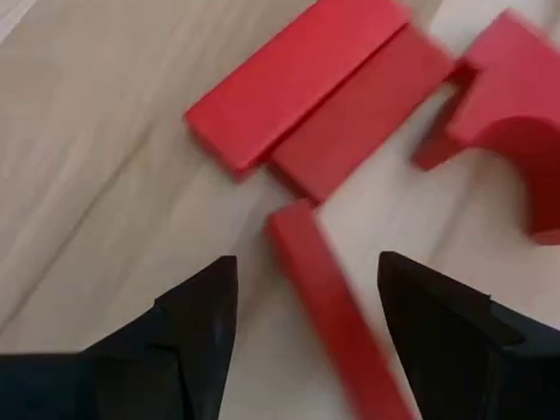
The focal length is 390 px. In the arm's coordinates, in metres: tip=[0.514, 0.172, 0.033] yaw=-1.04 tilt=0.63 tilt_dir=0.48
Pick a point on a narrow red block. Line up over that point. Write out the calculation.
Narrow red block: at (330, 301)
Going straight down, the gripper lands at: (304, 273)
Offset right in the image ≈ 0.007 m
Offset up in the image ≈ -0.008 m
Image right, in the arm's axes = (cos(yaw), sin(yaw)) = (cos(-1.04), sin(-1.04)) = (0.506, -0.862)
Image up, in the arm's axes = (-sin(yaw), cos(yaw)) = (0.862, 0.506)
Move = offset right · image right + offset up · image up = 0.007 · (0.506, -0.862) + (-0.008) · (0.862, 0.506) = (-0.003, -0.010) m
New position = tip + move = (0.514, 0.172) + (-0.003, -0.010) = (0.511, 0.162) m
Length of the move = √((-0.003)² + (-0.010)²) = 0.010 m
Lined up already (within 0.02 m)? 0.010 < 0.02, so yes
